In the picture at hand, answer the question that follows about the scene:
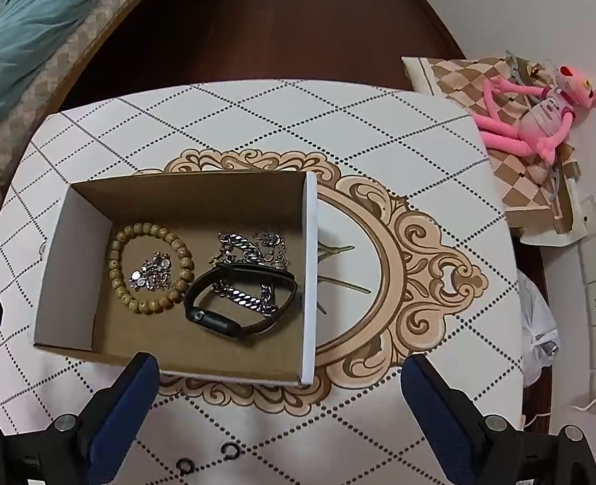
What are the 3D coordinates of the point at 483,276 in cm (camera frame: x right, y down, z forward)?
(15.8, 2.6, 23.2)

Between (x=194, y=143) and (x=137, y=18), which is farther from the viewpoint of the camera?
(x=137, y=18)

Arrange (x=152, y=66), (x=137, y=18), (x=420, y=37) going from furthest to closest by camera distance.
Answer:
(x=137, y=18) → (x=420, y=37) → (x=152, y=66)

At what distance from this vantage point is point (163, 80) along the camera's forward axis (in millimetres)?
955

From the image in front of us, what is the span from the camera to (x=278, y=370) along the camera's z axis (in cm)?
20.5

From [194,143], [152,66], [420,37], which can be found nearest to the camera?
[194,143]

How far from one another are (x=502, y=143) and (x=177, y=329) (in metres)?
0.69

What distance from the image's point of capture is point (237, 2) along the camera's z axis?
46.99 inches

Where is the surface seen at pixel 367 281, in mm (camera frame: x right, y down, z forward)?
(52, 29, 230)

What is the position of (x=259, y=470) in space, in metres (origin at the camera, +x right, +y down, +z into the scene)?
(-0.025, 0.159, 0.177)

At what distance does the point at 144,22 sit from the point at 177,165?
151.9cm

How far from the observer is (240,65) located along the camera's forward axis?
97.6cm

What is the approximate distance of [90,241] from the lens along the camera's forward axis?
0.689 ft

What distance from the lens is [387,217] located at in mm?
251

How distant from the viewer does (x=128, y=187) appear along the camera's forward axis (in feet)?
0.64

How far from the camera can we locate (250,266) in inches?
8.31

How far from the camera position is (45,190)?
26.4 cm

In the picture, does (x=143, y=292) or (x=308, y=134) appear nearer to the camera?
(x=143, y=292)

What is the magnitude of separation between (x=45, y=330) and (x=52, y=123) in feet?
1.04

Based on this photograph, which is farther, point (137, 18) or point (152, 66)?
point (137, 18)

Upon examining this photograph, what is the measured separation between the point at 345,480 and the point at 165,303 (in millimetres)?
186

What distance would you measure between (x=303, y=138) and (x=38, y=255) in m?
0.29

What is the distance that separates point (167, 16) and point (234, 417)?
5.574 ft
